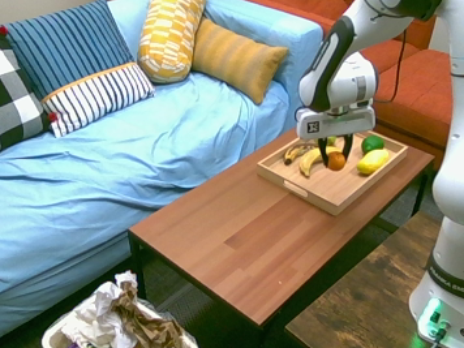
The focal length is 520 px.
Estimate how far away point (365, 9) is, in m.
0.957
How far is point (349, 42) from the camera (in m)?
0.988
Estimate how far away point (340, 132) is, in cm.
132.4
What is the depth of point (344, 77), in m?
1.125
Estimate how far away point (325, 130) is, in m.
1.317
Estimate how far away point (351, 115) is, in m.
1.305
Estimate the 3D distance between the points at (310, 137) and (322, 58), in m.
0.295
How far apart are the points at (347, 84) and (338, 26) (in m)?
0.157
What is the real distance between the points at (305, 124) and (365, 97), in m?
0.189
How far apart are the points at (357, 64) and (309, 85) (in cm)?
12.2
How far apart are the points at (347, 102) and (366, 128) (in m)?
0.207
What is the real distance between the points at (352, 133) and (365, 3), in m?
0.444
